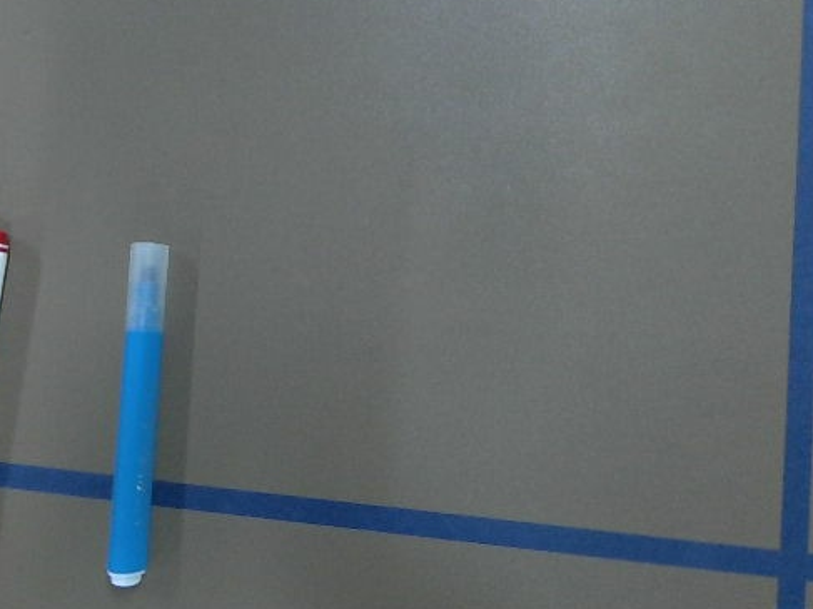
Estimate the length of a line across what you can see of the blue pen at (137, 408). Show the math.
Actual size ≈ 13.4 cm
Opposite edges: (125, 587), (150, 242)
Apparent size = √((150 - 125)² + (587 - 242)²) = 346 px
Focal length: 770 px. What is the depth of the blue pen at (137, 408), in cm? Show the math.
Depth = focal length · actual size / apparent size = 770 · 13.4 / 346 = 29.8 cm
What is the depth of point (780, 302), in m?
0.297
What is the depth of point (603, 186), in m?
0.307
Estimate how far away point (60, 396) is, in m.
0.319
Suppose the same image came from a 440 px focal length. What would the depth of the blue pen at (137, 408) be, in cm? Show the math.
Depth = focal length · actual size / apparent size = 440 · 13.4 / 346 = 17.0 cm
